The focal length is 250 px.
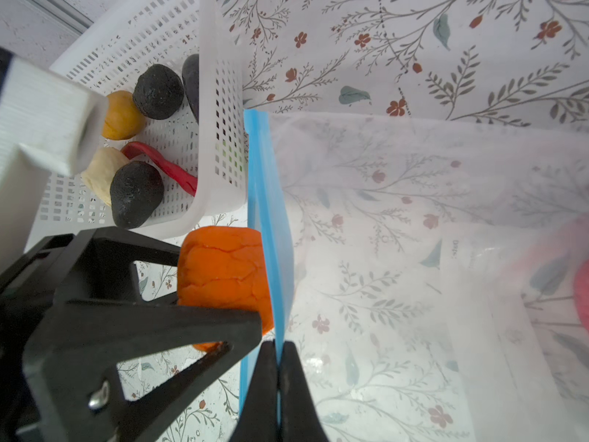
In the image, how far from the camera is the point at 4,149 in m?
0.07

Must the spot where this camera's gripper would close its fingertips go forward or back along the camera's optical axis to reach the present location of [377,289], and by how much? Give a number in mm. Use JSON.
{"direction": "forward", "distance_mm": 127}

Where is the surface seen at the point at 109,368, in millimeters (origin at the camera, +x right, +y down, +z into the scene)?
(-61, 45, 78)

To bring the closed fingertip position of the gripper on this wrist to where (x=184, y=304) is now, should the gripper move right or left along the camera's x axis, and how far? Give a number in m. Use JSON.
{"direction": "left", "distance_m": 0.042}

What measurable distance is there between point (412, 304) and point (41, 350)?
22.3 centimetres

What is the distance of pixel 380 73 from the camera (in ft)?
0.79

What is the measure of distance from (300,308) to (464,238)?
0.15 metres

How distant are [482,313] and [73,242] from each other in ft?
0.86

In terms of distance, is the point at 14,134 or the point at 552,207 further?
the point at 552,207

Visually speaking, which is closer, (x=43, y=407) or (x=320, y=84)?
(x=43, y=407)

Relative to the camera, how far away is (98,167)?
0.32 m

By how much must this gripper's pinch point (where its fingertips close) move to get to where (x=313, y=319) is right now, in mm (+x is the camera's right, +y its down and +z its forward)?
(24, 41, 148)

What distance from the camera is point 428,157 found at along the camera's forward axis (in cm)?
21.5

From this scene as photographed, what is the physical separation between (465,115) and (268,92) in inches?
7.97

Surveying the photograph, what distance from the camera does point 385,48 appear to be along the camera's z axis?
240mm

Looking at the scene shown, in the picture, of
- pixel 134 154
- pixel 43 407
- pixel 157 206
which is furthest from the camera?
pixel 134 154

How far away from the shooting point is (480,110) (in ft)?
0.67

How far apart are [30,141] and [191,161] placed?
0.906 feet

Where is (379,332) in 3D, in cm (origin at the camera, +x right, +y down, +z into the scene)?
(7.2, 8.9, 21.8)

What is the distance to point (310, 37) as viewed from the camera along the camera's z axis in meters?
0.28

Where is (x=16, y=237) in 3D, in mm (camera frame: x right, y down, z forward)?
(-108, 6, 89)

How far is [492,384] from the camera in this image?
185mm

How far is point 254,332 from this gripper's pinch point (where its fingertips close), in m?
0.02

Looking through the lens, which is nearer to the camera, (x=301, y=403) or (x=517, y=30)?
(x=301, y=403)

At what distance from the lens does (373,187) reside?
0.23m

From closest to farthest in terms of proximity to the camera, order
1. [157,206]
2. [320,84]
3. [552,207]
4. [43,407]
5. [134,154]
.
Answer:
1. [43,407]
2. [552,207]
3. [320,84]
4. [157,206]
5. [134,154]

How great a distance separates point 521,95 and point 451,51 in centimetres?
6.4
